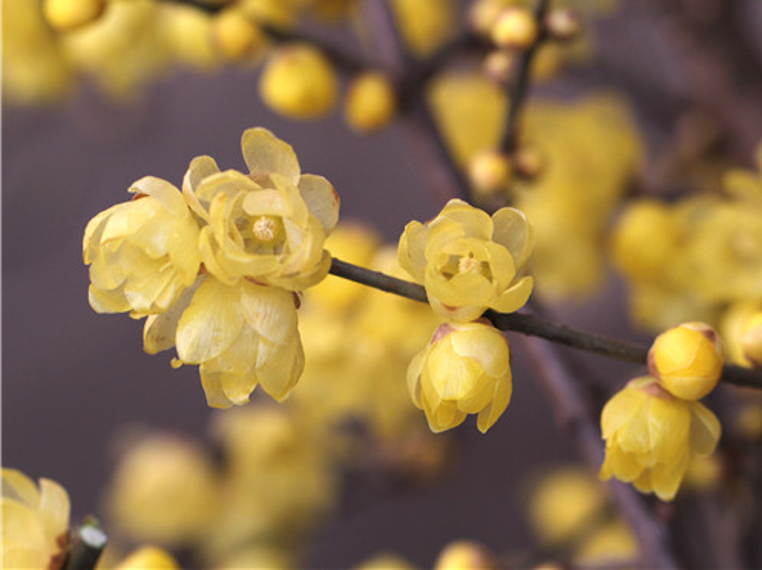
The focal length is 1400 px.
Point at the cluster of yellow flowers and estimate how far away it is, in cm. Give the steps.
Position in the image: (218, 264)
Edge pixels: (175, 365), (285, 144)
Size in pixels = √((285 - 175)² + (365 - 144)²) = 247 px
True size ≈ 3.4 cm
Depth = focal length · true size / size in pixels = 1400 · 3.4 / 247 = 19.3 cm
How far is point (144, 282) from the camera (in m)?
0.190
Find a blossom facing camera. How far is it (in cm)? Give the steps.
Position in the image: (262, 216)
Edge pixels: (206, 157), (319, 281)
Size in pixels = √((319 - 206)² + (281 - 157)²) = 168 px
True size ≈ 2.3 cm
Depth = focal length · true size / size in pixels = 1400 · 2.3 / 168 = 19.2 cm
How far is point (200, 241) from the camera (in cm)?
18.8
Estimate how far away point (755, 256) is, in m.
0.295
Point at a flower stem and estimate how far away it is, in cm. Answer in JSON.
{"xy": [587, 340], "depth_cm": 19.3}
